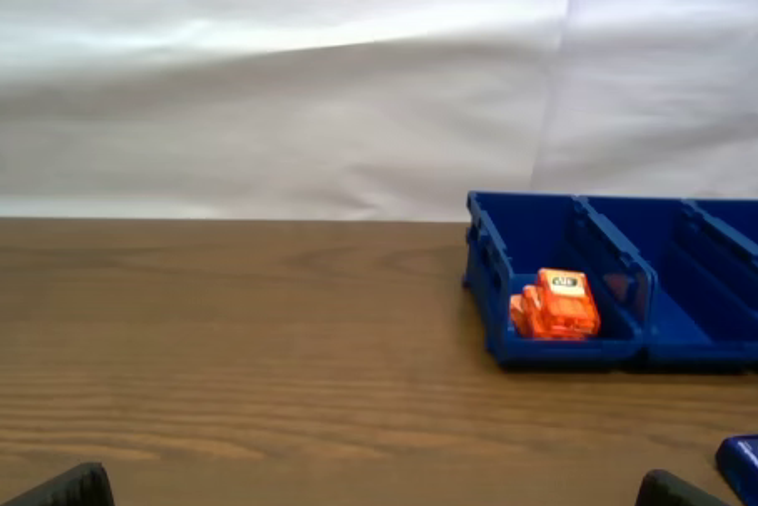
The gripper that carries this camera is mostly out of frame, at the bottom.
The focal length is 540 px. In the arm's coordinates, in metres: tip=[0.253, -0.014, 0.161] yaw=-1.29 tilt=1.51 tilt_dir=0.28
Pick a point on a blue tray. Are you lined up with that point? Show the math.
Blue tray: pixel (735, 284)
Going straight down, the gripper lands: below the picture
Gap right in the picture: about 0.272 m
Gap up in the picture: about 0.317 m
Picture right, in the arm's axes = (cos(yaw), sin(yaw)) = (cos(-1.29), sin(-1.29)) = (0.277, -0.961)
Picture up, in the arm's axes = (-sin(yaw), cos(yaw)) = (0.961, 0.277)
Move = gap right * picture right + gap up * picture up = 0.272 * (0.277, -0.961) + 0.317 * (0.961, 0.277) = (0.380, -0.174) m
Goal = tip + move = (0.253, -0.014) + (0.380, -0.174) = (0.633, -0.188) m
Length of the move = sqrt(0.380^2 + (-0.174)^2) = 0.418 m
Lined up (within 0.02 m)? 0.418 >= 0.02, so no
